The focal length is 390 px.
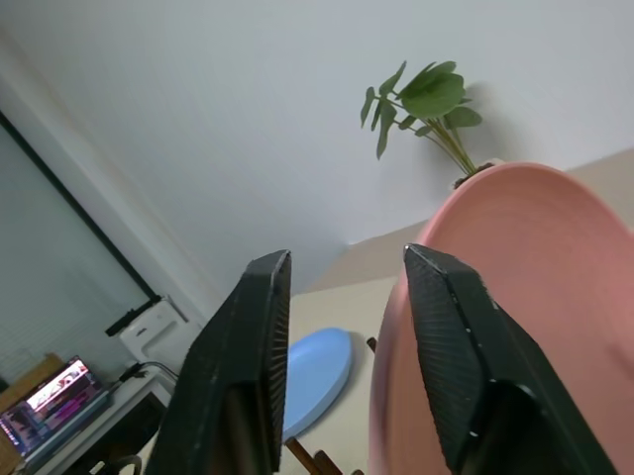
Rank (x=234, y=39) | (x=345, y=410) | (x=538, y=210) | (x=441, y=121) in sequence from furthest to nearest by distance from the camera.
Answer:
(x=234, y=39) → (x=441, y=121) → (x=345, y=410) → (x=538, y=210)

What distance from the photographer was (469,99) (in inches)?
24.76

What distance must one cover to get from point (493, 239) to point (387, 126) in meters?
0.488

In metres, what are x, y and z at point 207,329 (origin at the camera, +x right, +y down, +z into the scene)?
(-0.018, 0.016, 0.069)

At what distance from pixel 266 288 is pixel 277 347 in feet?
0.037

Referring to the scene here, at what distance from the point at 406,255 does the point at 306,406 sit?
1.391ft

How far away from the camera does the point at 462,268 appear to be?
79 mm

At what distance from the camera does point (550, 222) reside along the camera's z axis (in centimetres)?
16.8

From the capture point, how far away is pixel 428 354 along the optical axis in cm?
8.2

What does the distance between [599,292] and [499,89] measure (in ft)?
1.680

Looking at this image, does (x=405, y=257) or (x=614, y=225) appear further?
(x=614, y=225)

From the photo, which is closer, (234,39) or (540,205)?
(540,205)

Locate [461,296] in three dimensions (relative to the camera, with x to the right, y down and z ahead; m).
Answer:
(0.027, 0.011, 0.071)

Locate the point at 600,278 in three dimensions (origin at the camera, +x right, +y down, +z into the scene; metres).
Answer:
(0.129, 0.019, 0.173)

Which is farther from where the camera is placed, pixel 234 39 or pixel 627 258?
pixel 234 39

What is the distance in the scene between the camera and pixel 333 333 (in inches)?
22.39

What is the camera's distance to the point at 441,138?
596mm

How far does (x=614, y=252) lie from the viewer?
0.175 m

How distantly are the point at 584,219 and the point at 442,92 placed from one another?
425mm

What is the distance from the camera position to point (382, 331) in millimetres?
101

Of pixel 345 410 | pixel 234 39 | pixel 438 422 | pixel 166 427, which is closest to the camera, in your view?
pixel 166 427

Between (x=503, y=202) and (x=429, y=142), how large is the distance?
0.586 meters

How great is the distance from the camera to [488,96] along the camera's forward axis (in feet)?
1.989
